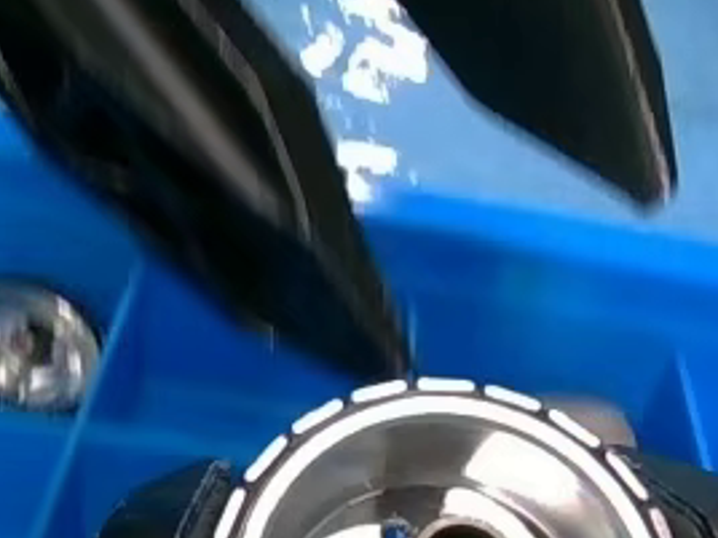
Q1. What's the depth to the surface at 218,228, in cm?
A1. ~9.7 cm

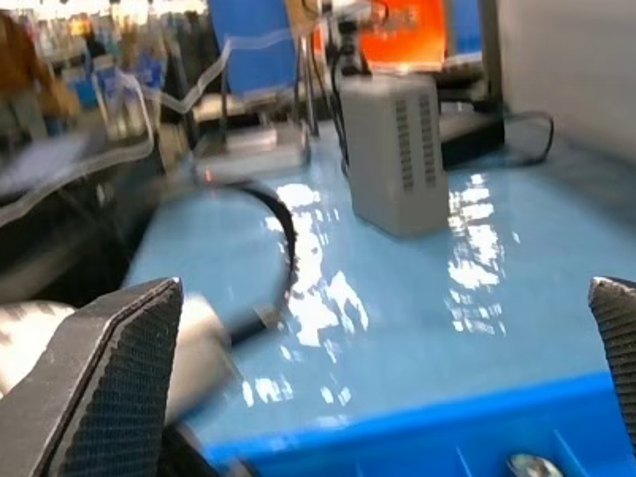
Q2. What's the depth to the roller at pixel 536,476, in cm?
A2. ~30.8 cm

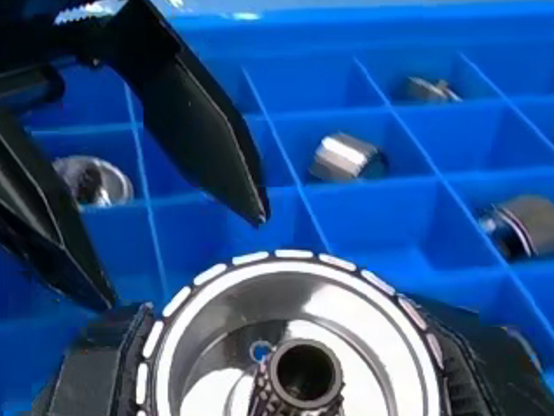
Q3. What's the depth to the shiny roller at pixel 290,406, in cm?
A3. ~7.1 cm

